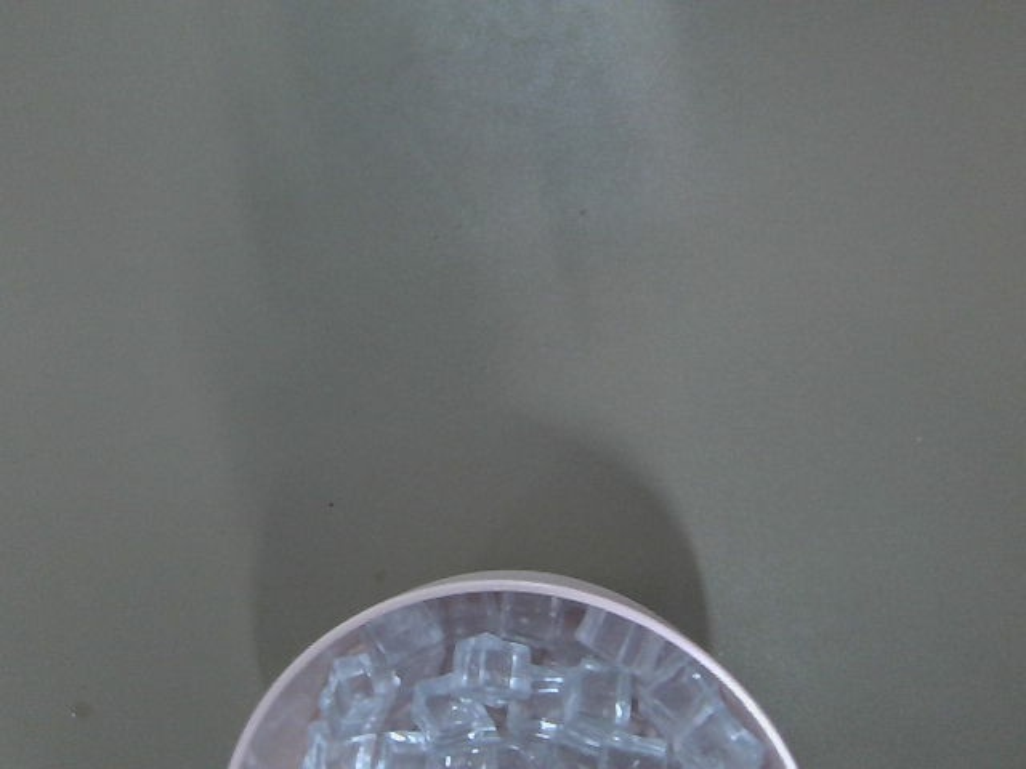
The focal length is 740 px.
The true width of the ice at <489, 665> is 2.9 cm.
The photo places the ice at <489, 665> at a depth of 27.8 cm.
